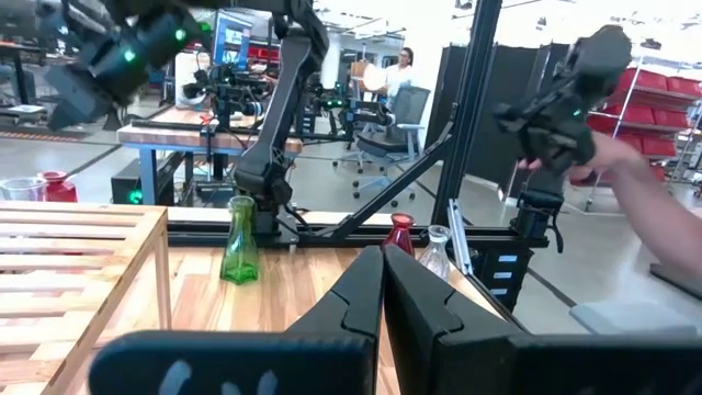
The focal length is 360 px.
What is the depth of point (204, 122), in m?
1.741
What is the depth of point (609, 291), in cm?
250.3
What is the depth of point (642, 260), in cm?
308.0
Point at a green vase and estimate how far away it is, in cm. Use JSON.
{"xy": [237, 270], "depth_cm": 55.6}
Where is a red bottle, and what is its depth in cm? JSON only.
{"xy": [403, 221], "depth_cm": 62.7}
